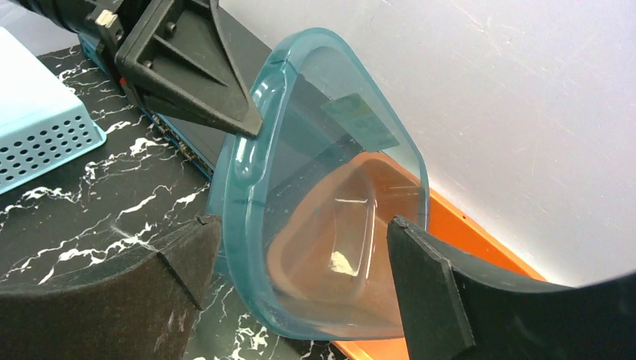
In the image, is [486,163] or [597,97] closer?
[597,97]

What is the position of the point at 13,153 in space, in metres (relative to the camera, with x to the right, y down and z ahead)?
(-0.388, -0.038, 0.409)

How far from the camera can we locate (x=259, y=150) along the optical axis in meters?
0.20

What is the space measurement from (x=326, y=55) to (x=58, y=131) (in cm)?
39.6

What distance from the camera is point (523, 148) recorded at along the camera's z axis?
1.780 ft

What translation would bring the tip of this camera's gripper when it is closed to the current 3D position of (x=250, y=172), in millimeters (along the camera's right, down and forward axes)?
(-33, -24, 47)

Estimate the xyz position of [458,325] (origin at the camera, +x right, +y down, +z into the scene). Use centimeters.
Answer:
(3.3, 3.3, 7.6)

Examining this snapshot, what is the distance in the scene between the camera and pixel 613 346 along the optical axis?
41 millimetres

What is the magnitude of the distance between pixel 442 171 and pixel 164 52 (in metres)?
0.58

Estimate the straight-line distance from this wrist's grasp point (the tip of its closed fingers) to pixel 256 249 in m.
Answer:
0.05

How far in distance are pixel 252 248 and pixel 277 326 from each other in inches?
2.14

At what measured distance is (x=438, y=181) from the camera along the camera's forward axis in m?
0.68

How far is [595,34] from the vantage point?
418mm

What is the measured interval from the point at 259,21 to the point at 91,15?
2.097ft

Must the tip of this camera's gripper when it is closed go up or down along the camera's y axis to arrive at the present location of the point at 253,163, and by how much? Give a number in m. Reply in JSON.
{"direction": "up", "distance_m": 0.030}

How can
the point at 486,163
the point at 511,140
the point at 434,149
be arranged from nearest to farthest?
the point at 511,140 < the point at 486,163 < the point at 434,149

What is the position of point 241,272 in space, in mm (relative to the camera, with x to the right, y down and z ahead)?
(-44, 51, 186)

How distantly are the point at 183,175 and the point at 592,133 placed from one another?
0.63 m

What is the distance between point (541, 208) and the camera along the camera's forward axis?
0.58 metres

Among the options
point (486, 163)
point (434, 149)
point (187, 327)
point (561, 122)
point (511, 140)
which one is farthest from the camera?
point (434, 149)

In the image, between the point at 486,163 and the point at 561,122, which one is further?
the point at 486,163

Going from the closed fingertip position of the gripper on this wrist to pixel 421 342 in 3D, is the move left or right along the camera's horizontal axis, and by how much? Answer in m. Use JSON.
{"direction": "right", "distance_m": 0.040}

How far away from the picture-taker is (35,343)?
5.6 cm

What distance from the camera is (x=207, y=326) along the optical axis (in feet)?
1.36

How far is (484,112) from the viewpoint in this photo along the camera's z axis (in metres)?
0.55

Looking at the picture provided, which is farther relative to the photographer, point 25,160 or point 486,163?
point 486,163

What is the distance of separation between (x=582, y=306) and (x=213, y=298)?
0.45m
